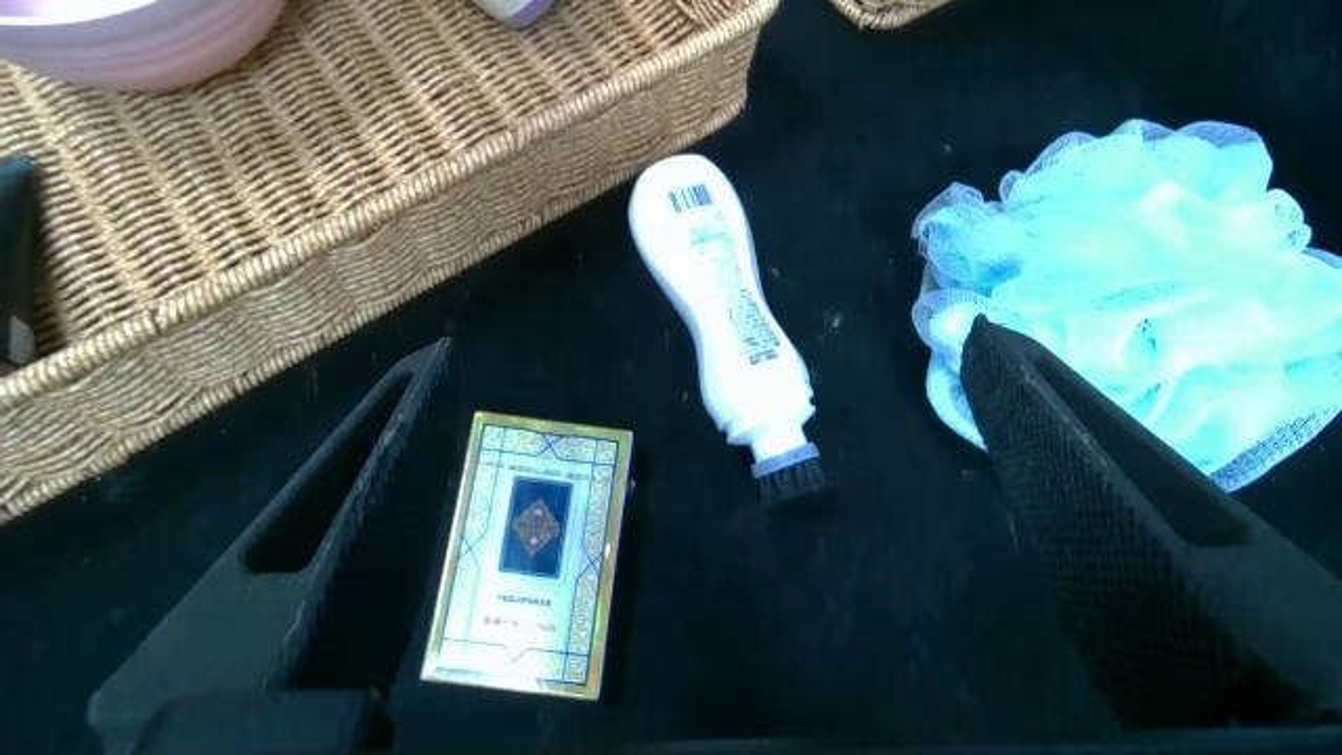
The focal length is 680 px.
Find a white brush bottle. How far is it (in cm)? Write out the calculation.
Position in the image: (686, 217)
Edges: (663, 160), (797, 495)
Apparent size = sqrt((797 - 663)**2 + (495 - 160)**2) = 361 px
Actual size ~ 14.7 cm
Distance = focal length * actual size / apparent size = 680 * 14.7 / 361 = 27.7 cm
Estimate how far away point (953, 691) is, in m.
0.256
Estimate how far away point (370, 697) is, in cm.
6.2
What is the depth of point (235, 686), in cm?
6.2
